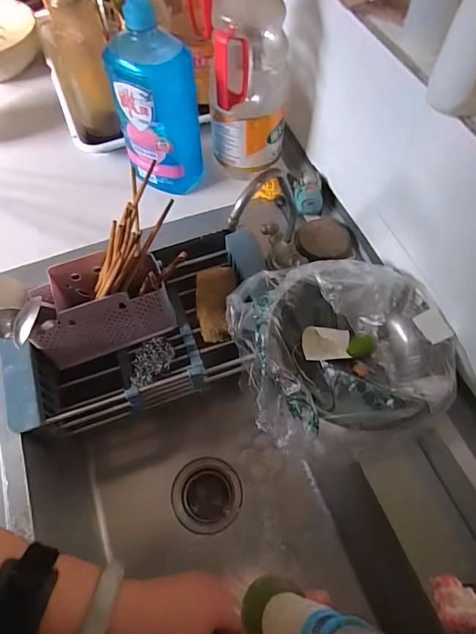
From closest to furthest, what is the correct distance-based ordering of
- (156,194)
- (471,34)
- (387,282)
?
1. (471,34)
2. (387,282)
3. (156,194)

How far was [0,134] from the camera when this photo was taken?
76.4cm

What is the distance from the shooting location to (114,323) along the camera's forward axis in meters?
0.563

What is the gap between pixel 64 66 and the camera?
0.652 m

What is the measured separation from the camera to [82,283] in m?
0.577

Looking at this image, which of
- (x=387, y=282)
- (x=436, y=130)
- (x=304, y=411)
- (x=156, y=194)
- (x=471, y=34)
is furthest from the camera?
(x=156, y=194)

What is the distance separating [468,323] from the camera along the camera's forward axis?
747 mm

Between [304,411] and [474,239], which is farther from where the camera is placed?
[474,239]

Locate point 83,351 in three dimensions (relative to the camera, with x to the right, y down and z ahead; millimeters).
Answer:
(-219, 49, 589)

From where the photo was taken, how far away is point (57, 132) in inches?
28.89

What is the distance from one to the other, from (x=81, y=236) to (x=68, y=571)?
0.479m

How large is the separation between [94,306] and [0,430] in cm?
18.2

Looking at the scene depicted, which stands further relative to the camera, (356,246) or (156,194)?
(156,194)

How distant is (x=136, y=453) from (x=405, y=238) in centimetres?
63.0

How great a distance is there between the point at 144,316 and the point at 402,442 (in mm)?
366

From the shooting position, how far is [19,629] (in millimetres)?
251

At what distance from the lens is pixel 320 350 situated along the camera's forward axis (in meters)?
0.525

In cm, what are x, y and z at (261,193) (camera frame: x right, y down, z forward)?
(3.8, -19.6, 66.0)

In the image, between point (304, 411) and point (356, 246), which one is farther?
point (356, 246)

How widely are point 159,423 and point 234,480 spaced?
243 mm

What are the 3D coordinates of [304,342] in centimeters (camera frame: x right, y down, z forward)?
(8.3, 3.3, 52.1)

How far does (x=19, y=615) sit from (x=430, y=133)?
2.176 feet

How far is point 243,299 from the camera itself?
54.2cm
